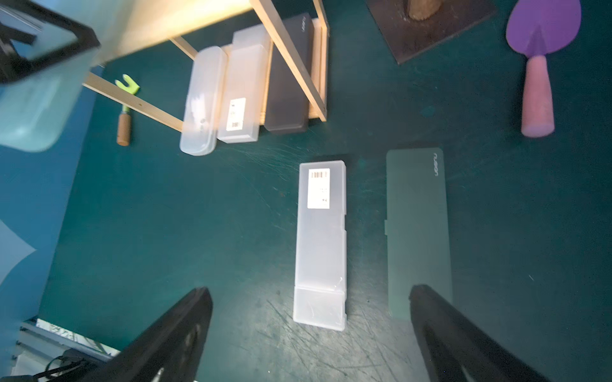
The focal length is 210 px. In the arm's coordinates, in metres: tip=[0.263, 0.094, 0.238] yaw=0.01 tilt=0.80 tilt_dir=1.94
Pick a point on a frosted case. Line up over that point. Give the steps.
Frosted case: at (320, 238)
Where the gripper would land: (363, 264)
Gap right in the picture ~ -0.056 m
Gap up in the picture ~ 0.033 m
Picture right, in the arm's axes = (cos(yaw), sin(yaw)) = (cos(0.01), sin(0.01)) = (1.000, 0.010)
Picture up, in the arm's axes = (-sin(yaw), cos(yaw)) = (-0.010, 1.000)
Move = gap right * picture right + gap up * picture up = -0.056 * (1.000, 0.010) + 0.033 * (-0.010, 1.000) = (-0.056, 0.032) m
New position = tip + move = (0.263, 0.094) + (-0.056, 0.032) = (0.207, 0.126) m
Distance to move = sqrt((-0.056)**2 + 0.032**2) = 0.064 m
Already lined up (within 0.02 m)? 0.064 >= 0.02, so no
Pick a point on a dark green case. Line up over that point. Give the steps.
Dark green case: at (419, 231)
Where the gripper would land: (363, 264)
Gap right in the picture ~ 0.073 m
Gap up in the picture ~ 0.040 m
Picture right, in the arm's axes = (cos(yaw), sin(yaw)) = (cos(0.01), sin(0.01)) = (1.000, 0.010)
Picture up, in the arm's axes = (-sin(yaw), cos(yaw)) = (-0.010, 1.000)
Move = gap right * picture right + gap up * picture up = 0.073 * (1.000, 0.010) + 0.040 * (-0.010, 1.000) = (0.073, 0.041) m
New position = tip + move = (0.263, 0.094) + (0.073, 0.041) = (0.336, 0.135) m
Distance to move = sqrt(0.073**2 + 0.041**2) = 0.084 m
Already lined up (within 0.02 m)? 0.084 >= 0.02, so no
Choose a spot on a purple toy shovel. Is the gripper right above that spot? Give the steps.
Purple toy shovel: at (539, 67)
Where the gripper would land: (363, 264)
Gap right in the picture ~ 0.227 m
Gap up in the picture ~ 0.221 m
Picture right, in the arm's axes = (cos(yaw), sin(yaw)) = (cos(0.01), sin(0.01)) = (1.000, 0.010)
Picture up, in the arm's axes = (-sin(yaw), cos(yaw)) = (-0.010, 1.000)
Move = gap right * picture right + gap up * picture up = 0.227 * (1.000, 0.010) + 0.221 * (-0.010, 1.000) = (0.225, 0.223) m
New position = tip + move = (0.263, 0.094) + (0.225, 0.223) = (0.488, 0.317) m
Distance to move = sqrt(0.225**2 + 0.223**2) = 0.317 m
Lined up (within 0.02 m)? 0.317 >= 0.02, so no
